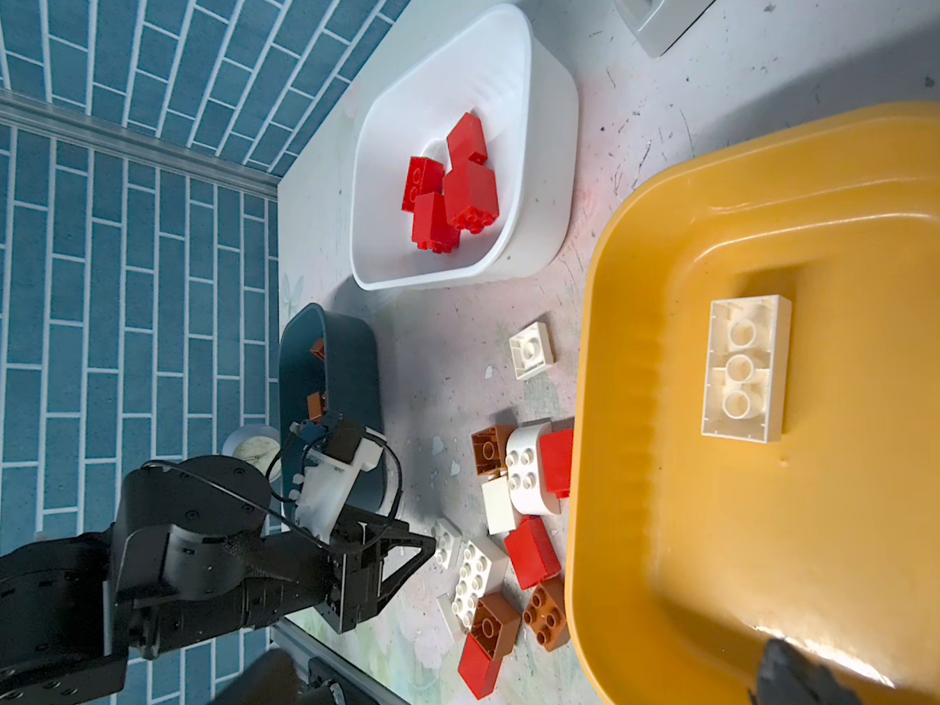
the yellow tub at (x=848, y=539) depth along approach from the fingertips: 10.1 cm.
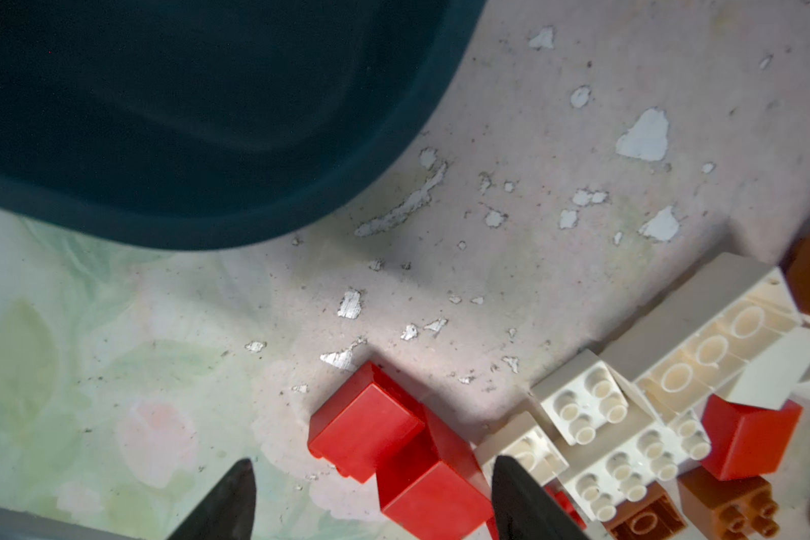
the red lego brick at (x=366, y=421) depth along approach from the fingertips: 3.6 cm.
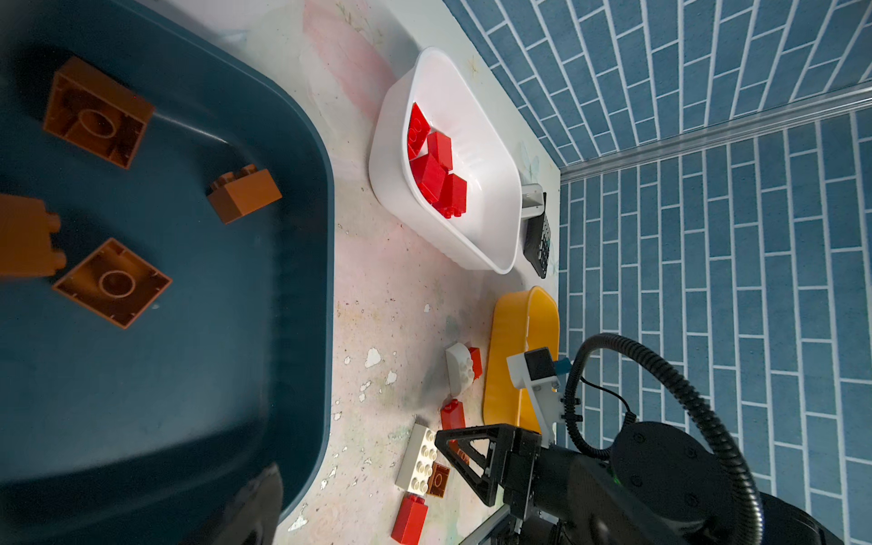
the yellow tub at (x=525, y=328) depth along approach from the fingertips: 33.3 cm.
